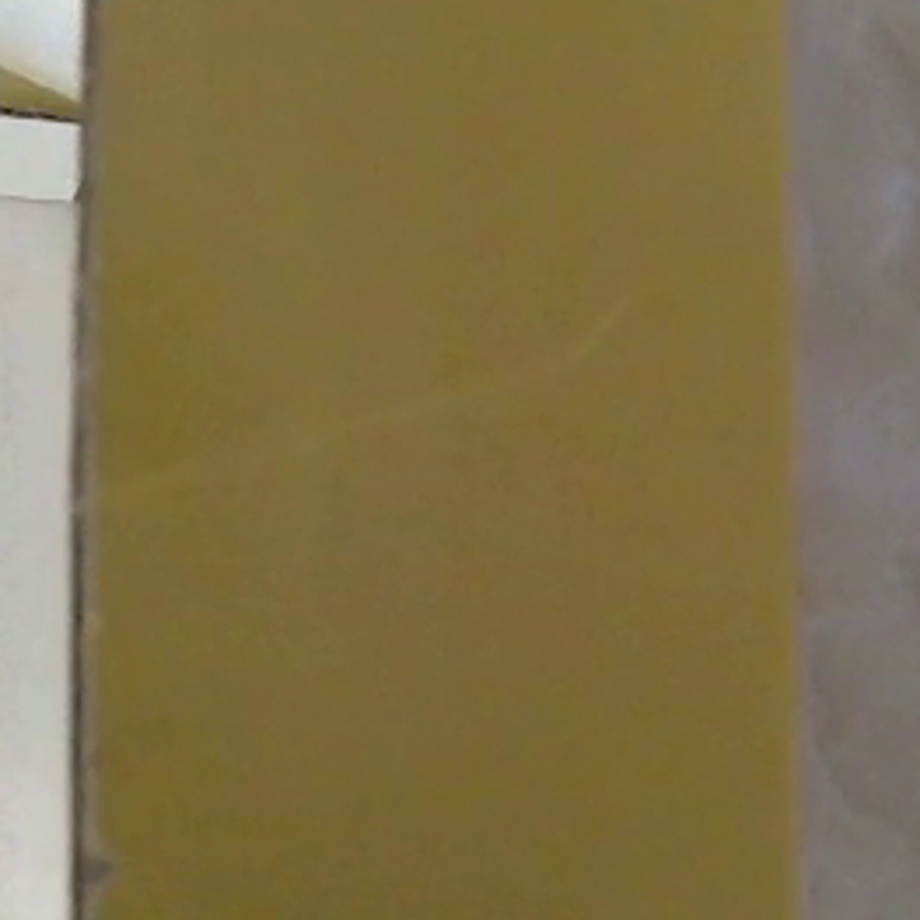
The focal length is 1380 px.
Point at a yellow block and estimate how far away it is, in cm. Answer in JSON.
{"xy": [439, 603], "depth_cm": 4.5}
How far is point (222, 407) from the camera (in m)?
0.04
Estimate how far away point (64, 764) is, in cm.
16.7
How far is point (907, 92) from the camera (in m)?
0.24
